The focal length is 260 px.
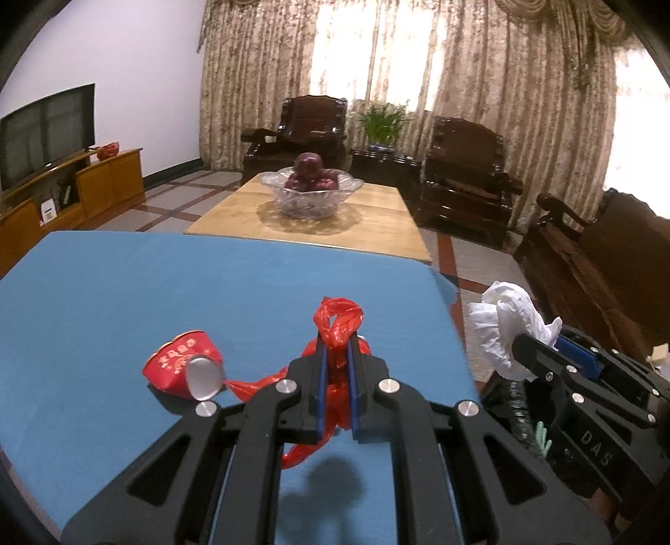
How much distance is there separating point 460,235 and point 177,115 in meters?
3.661

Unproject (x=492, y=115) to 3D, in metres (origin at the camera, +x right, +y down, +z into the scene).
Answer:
(1.594, -1.627, 1.890)

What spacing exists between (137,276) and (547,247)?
197.5cm

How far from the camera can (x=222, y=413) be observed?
2.47 inches

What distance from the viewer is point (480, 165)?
6.695 ft

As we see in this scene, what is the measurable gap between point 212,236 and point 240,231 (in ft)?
0.214

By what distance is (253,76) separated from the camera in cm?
235.1

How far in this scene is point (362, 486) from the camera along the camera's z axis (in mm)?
169

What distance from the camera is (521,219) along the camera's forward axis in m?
2.324

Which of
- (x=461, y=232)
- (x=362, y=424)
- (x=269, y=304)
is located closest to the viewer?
(x=362, y=424)

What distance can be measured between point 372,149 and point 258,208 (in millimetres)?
1698

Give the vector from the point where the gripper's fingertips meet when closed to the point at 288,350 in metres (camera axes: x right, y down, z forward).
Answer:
(-0.057, 0.056, 0.165)

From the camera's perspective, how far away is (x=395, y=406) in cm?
6.6

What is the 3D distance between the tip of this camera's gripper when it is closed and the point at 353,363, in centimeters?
4.1

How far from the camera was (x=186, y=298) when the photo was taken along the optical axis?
0.343m

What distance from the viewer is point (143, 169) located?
2.293 meters

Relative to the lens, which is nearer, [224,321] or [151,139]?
[224,321]

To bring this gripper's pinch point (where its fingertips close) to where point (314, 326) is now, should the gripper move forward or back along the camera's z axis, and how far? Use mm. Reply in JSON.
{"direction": "forward", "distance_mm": 201}

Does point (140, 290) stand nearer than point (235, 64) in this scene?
Yes

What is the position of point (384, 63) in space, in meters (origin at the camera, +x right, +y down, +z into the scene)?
(0.497, -2.182, 1.958)

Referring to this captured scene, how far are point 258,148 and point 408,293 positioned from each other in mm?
2316

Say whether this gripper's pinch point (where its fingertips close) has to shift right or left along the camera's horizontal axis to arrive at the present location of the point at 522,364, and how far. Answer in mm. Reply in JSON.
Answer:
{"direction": "right", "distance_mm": 112}

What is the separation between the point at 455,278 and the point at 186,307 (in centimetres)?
141.0

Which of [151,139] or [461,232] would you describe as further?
[151,139]

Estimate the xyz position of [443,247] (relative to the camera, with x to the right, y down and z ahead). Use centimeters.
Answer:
(76.1, -19.5, 171.4)

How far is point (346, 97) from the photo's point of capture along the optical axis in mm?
2279

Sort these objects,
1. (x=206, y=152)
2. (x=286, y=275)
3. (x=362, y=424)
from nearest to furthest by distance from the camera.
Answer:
(x=362, y=424) → (x=286, y=275) → (x=206, y=152)
